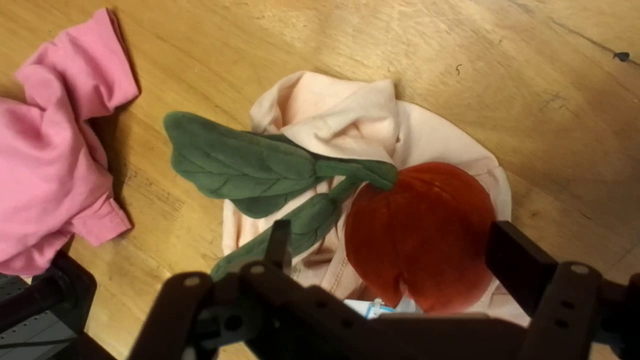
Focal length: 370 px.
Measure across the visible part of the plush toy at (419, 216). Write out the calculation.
True size ≈ 7.0 cm
Opposite edges: (416, 303), (422, 163)
Size in pixels = √((422 - 416)² + (303 - 163)²) = 140 px
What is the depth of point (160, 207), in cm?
31.9
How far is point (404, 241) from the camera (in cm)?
16.5
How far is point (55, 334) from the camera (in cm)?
39.7
